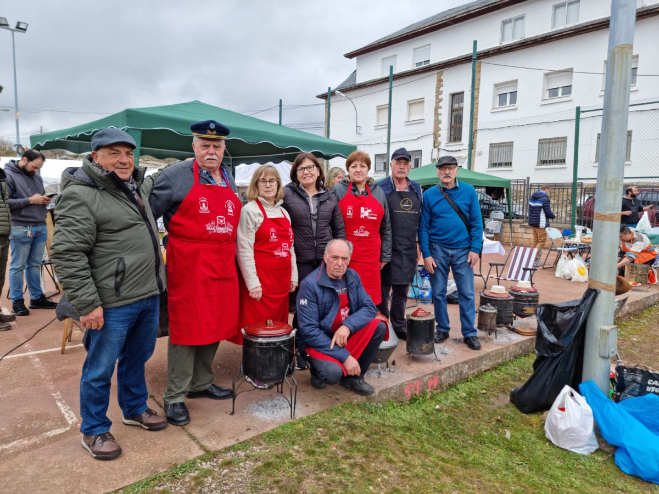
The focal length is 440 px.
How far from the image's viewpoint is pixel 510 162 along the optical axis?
19.0m

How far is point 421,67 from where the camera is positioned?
2200 cm

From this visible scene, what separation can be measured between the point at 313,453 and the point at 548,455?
1.65 m

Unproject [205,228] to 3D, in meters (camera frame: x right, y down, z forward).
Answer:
(-0.80, -0.12, 2.87)

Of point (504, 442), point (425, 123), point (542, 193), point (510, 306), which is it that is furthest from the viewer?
point (425, 123)

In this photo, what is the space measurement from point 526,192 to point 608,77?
12.3 metres

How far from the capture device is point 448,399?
377 centimetres

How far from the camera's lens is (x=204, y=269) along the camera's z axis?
2881mm

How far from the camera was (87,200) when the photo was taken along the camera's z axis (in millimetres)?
2293

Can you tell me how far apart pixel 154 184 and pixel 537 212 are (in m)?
10.1

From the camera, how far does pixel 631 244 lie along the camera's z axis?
784cm

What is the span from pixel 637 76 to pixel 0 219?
19.5m

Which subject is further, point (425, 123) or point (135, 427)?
point (425, 123)

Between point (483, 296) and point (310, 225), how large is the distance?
240 centimetres

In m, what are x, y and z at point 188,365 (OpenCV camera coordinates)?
(-0.95, 0.80, 3.01)

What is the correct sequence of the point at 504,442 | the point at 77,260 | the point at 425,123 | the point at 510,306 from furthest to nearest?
1. the point at 425,123
2. the point at 510,306
3. the point at 504,442
4. the point at 77,260

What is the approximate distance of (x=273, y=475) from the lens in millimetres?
2441

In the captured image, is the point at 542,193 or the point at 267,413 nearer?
the point at 267,413

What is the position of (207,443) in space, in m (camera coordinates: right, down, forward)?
(-0.73, 1.18, 2.67)

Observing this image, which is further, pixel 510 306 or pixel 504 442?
pixel 510 306

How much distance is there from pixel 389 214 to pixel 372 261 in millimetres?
567

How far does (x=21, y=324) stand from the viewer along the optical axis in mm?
5031

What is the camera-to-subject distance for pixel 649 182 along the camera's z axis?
48.8 ft
